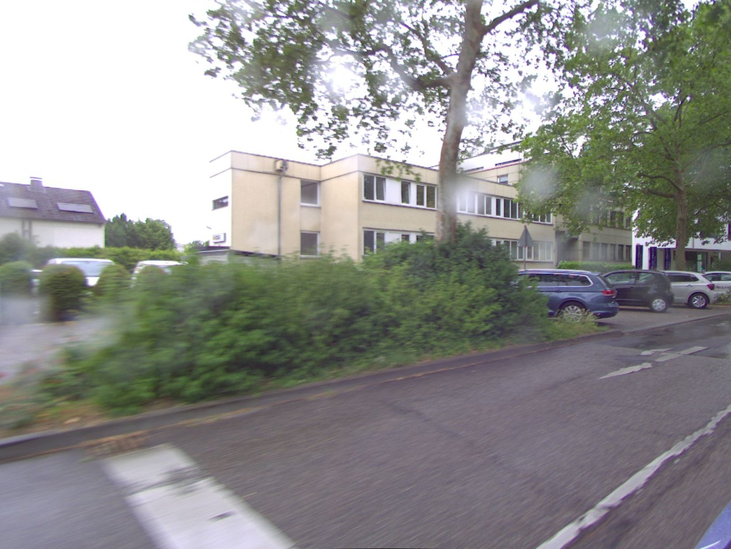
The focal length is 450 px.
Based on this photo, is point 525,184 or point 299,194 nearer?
point 525,184

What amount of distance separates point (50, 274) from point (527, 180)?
17736mm

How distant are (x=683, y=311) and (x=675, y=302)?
497 millimetres

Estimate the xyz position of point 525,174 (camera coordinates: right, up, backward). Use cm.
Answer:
(714, 429, -1987)

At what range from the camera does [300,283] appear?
6.82m

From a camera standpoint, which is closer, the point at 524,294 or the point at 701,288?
the point at 524,294

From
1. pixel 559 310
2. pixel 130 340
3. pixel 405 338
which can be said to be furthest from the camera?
pixel 559 310

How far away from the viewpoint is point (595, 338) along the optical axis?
9.71 metres

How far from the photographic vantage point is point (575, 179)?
20.3 m

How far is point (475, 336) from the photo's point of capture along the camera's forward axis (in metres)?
8.19

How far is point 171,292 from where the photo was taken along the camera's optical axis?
17.8 ft

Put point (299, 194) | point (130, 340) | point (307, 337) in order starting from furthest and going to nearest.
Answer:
1. point (299, 194)
2. point (307, 337)
3. point (130, 340)

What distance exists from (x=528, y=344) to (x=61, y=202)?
54.1m

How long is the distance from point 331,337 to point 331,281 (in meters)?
0.81

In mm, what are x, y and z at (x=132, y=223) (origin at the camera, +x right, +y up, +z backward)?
(-37455, 7852, -75155)

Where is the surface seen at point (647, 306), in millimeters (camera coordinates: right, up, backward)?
(10848, -1201, -16943)

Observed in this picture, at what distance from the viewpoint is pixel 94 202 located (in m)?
51.5

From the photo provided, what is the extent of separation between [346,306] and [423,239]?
4832 mm

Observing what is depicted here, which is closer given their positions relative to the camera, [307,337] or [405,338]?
[307,337]

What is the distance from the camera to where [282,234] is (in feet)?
80.6

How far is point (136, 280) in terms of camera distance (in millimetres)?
6843

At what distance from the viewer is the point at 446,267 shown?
918 cm

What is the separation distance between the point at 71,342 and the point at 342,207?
20.0 m
